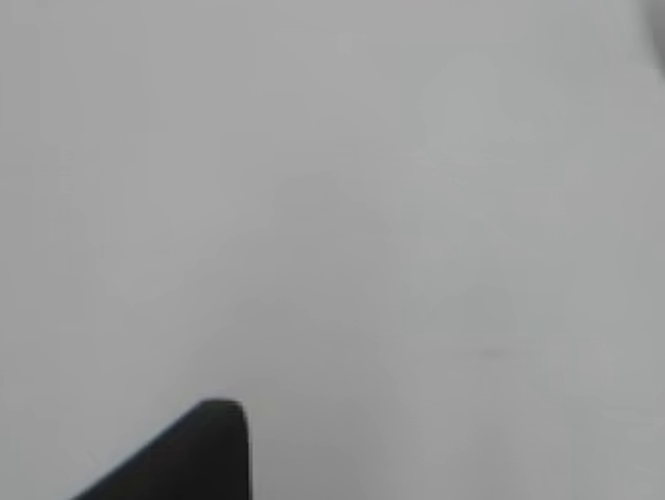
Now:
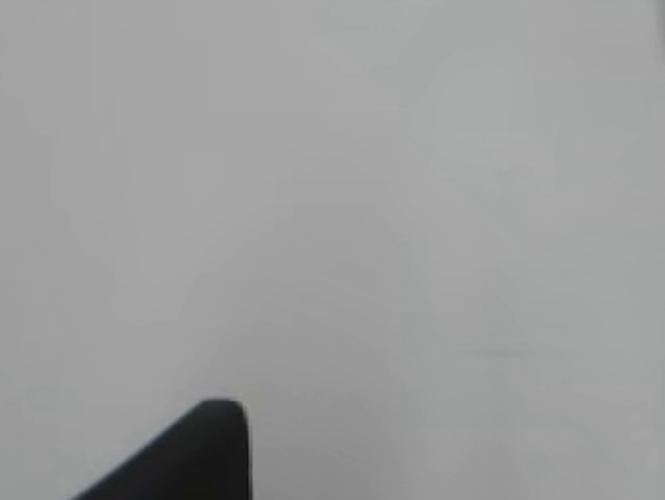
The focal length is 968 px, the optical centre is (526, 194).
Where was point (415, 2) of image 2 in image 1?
[395, 4]
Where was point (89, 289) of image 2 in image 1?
[72, 295]
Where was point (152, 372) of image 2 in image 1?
[138, 377]
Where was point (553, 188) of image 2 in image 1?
[536, 187]
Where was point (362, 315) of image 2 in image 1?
[347, 316]
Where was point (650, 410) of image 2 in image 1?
[635, 405]
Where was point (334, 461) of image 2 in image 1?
[322, 462]
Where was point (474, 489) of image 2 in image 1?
[462, 487]
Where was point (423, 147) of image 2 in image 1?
[406, 148]
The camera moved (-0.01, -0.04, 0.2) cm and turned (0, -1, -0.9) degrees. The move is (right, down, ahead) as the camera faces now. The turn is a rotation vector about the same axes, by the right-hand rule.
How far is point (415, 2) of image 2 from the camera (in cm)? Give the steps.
Match in image 1: (395, 4)
Lens distortion: small
With the camera's turn undone = (395, 4) rotated by (0, 1, 0.9) degrees = (415, 3)
Parallax in y = 3 - 2 = 1 px, too small to triangulate
Depth ≈ 56.1 cm
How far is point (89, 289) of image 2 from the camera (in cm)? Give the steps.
Match in image 1: (72, 295)
Lens distortion: small
With the camera's turn undone = (72, 295) rotated by (0, 1, 0.9) degrees = (91, 287)
Parallax in x = 91 - 89 = 2 px, too small to triangulate
Depth ≈ 40.8 cm
